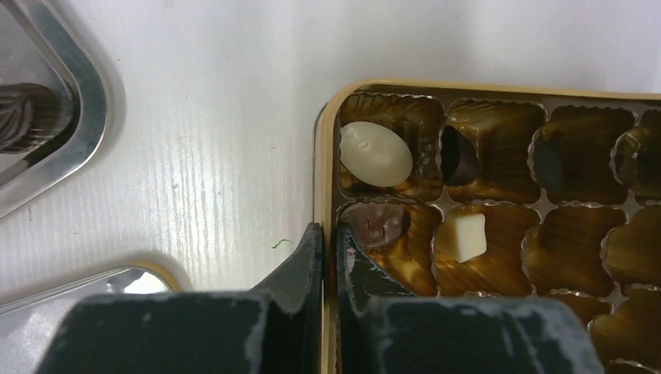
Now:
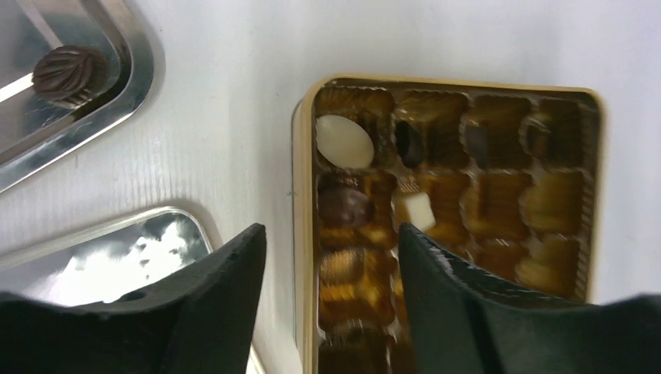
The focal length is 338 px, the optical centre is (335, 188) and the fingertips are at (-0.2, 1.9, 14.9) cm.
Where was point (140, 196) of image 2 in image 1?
[104, 251]
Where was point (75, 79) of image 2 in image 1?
[14, 126]
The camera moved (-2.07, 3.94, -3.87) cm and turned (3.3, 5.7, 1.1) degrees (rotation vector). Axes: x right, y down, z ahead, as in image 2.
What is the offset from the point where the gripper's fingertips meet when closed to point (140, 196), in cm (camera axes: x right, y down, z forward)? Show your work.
Match in image 1: (104, 251)
Lens distortion: small
Without the rotation = (104, 251) rotated by (-3.3, -5.7, -1.1) degrees = (49, 282)
Shift in x = 49 - 140 = -91 px
Pixels from centre = 49 - 335 = -286 px
Depth = (focal length × move right - pixels from centre × move ahead) / shift = (338 × (-2.07) - (-286) × (-3.87)) / (-91) = (-699.66 - 1106.82) / (-91) = -1806.48 / (-91) = 19.9 cm
Right of the camera = (x - centre x) × depth / focal length = (140 - 335) × 19.9 / 338 = -11.5 cm
Down from the camera = (y - centre y) × depth / focal length = (196 - 188) × 19.9 / 338 = 0.5 cm
Offset = (right, down, depth) - fingertips = (-11.5, 0.5, 19.9) - (-0.2, 1.9, 14.9) = (-11.3, -1.4, 5.0) cm
Would closing now pinch that exact spot? no
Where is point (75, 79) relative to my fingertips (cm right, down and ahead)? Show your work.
Match in image 1: (14, 126)
Lens distortion: small
Without the rotation = (14, 126) rotated by (-3.3, -5.7, -1.1) degrees = (-55, 147)
Shift in x = -55 - 75 = -130 px
Pixels from centre = -55 - 335 = -390 px
Depth = (focal length × move right - pixels from centre × move ahead) / shift = (338 × (-2.07) - (-390) × (-3.87)) / (-130) = (-699.66 - 1509.3) / (-130) = -2208.96 / (-130) = 17.0 cm
Right of the camera ≈ -13.3 cm
Down from the camera ≈ -5.6 cm
Offset = (right, down, depth) - fingertips = (-13.3, -5.6, 17.0) - (-0.2, 1.9, 14.9) = (-13.1, -7.5, 2.1) cm
Would closing now pinch that exact spot? no
